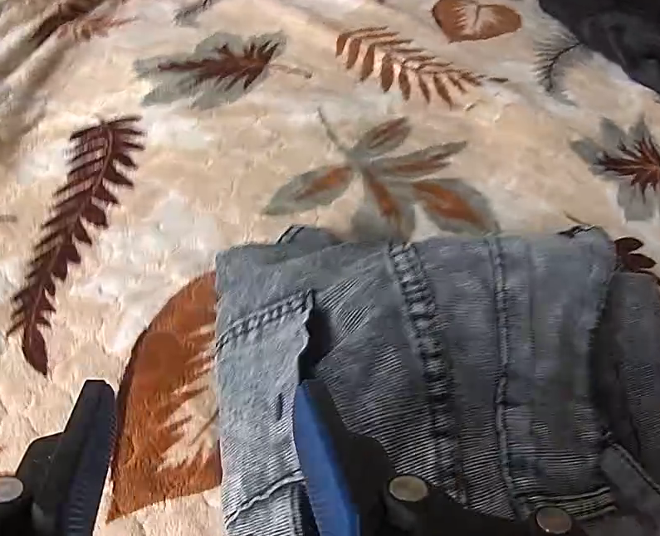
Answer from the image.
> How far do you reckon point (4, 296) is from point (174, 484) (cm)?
15.6 cm
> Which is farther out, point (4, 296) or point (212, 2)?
point (212, 2)
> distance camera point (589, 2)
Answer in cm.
52.4 cm
